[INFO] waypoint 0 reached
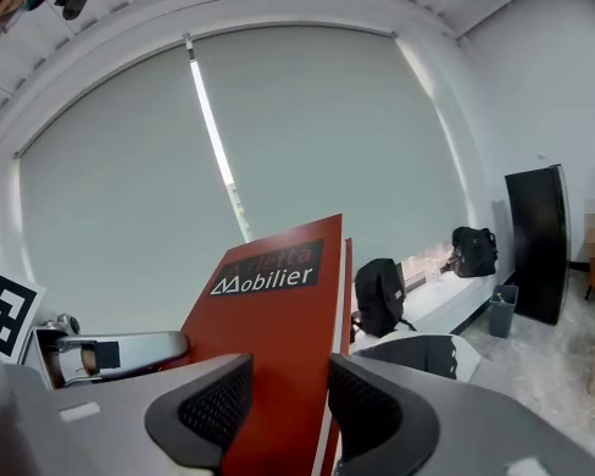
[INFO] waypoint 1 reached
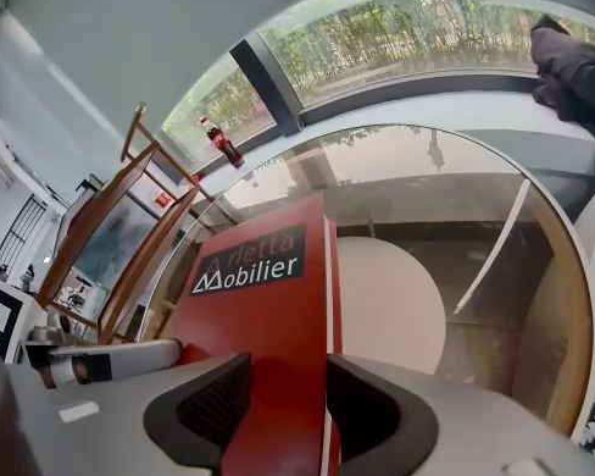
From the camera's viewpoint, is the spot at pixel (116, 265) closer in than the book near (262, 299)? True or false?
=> False.
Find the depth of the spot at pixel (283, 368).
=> 9.4 centimetres.
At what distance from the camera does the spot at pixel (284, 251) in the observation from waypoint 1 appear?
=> 13.8 centimetres.
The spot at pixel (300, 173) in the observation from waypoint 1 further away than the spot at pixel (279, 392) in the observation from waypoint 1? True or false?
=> True.
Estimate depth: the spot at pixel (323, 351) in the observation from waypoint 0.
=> 10.4 centimetres.
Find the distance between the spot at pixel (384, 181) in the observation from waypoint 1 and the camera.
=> 32.5 centimetres.
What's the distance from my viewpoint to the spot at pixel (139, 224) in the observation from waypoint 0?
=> 80.2 centimetres.
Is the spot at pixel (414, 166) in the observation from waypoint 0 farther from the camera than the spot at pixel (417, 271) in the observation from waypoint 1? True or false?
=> True.
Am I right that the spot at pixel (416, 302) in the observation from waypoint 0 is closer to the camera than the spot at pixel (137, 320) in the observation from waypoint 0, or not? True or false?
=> False.
